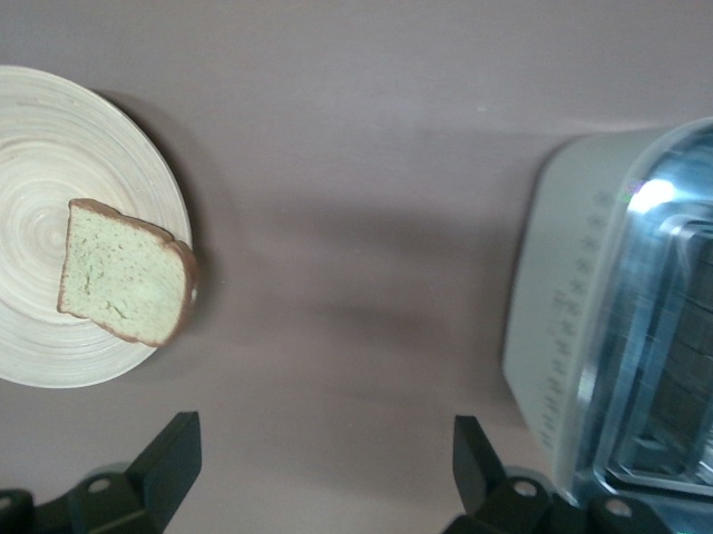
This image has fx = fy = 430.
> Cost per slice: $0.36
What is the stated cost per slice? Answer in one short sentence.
The cost per slice is $0.36.
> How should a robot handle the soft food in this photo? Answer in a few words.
Grip it gently to avoid squashing.
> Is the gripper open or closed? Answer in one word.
Open
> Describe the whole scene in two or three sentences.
A pale round plate holding sliced bread sits on the left of a plain greyish surface. A toaster with a white side and a shiny metal top is on the right, partly cut off by the edge of the photo. Two black gripper fingers reach in from the bottom.
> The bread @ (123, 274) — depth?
16.4 inches
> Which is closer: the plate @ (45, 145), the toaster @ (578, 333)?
The toaster
